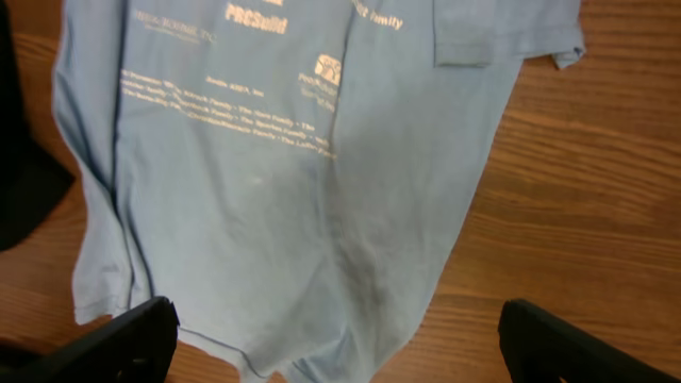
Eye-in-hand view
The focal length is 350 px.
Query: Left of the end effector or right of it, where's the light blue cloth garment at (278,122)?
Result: Left, I think.
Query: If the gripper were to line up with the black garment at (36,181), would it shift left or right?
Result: From what I can see, left.
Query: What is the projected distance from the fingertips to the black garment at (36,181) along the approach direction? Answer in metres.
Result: 0.256 metres from the fingertips.
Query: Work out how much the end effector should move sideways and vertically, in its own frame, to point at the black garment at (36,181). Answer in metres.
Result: Shift 0.317 metres to the left and 0.069 metres down.
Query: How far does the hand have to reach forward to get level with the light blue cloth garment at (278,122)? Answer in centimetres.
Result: Roughly 23.9 centimetres.
